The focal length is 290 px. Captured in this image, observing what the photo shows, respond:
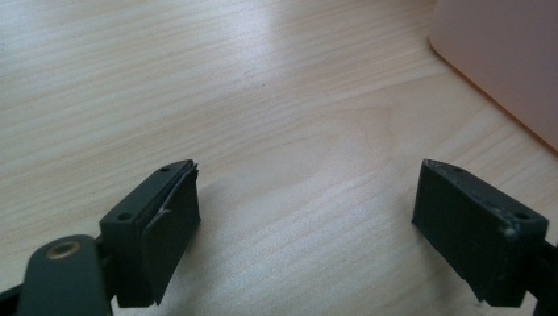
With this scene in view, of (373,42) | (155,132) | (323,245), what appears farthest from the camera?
(373,42)

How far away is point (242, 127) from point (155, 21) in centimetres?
8.7

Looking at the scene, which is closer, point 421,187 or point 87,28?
point 421,187

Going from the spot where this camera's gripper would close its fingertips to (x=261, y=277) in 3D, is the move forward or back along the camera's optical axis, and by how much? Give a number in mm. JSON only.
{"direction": "back", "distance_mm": 19}

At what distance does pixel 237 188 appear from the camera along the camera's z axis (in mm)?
109

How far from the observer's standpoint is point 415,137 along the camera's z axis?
121 millimetres

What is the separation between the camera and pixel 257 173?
11.3 centimetres

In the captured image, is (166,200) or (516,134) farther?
(516,134)

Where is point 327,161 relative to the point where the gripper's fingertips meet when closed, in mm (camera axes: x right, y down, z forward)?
(10, -6, 2)

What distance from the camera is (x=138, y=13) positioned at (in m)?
0.159

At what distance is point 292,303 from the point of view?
0.297ft

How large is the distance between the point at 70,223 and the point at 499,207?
0.430 ft

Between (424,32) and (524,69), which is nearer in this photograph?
(524,69)

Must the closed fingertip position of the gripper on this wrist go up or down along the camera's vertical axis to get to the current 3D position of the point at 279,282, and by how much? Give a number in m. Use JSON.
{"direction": "down", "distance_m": 0.033}

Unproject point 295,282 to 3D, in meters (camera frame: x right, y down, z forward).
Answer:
(0.005, 0.041, 0.093)

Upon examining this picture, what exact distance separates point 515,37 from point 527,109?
30mm

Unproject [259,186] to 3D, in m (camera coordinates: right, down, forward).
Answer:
(-0.007, 0.011, 0.110)

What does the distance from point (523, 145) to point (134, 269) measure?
149 mm

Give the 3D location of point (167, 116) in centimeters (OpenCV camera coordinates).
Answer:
(-4.9, -1.8, 12.5)

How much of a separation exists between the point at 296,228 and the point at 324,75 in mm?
76

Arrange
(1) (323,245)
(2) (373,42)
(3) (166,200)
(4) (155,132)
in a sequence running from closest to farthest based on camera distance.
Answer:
1. (3) (166,200)
2. (1) (323,245)
3. (4) (155,132)
4. (2) (373,42)

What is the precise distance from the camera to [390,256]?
9.8cm

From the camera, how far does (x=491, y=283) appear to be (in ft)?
0.209

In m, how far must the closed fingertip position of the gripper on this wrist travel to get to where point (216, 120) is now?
0.045

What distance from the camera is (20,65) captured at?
0.139 m

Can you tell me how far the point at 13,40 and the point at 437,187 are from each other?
0.677 feet

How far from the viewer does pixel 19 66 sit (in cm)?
13.9
